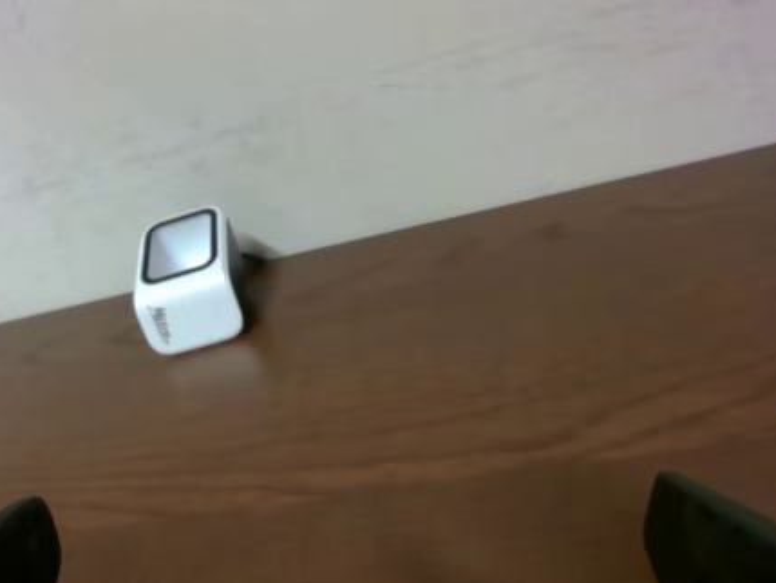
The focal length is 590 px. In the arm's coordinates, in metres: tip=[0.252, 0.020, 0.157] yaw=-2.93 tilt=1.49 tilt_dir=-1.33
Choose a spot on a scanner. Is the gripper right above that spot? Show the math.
Scanner: pixel (190, 281)
Going straight down, the gripper lands: below the picture
Gap right in the picture ≈ -0.152 m
Gap up in the picture ≈ 0.368 m
Picture right, in the arm's axes = (cos(yaw), sin(yaw)) = (cos(-2.93), sin(-2.93)) = (-0.978, -0.210)
Picture up, in the arm's axes = (-sin(yaw), cos(yaw)) = (0.210, -0.978)
Move = gap right × picture right + gap up × picture up = -0.152 × (-0.978, -0.210) + 0.368 × (0.210, -0.978) = (0.226, -0.328) m
Goal = tip + move = (0.252, 0.020) + (0.226, -0.328) = (0.478, -0.308) m
Distance to move = √(0.226² + (-0.328)²) = 0.398 m
Lined up (within 0.02 m)? 0.398 ≥ 0.02, so no
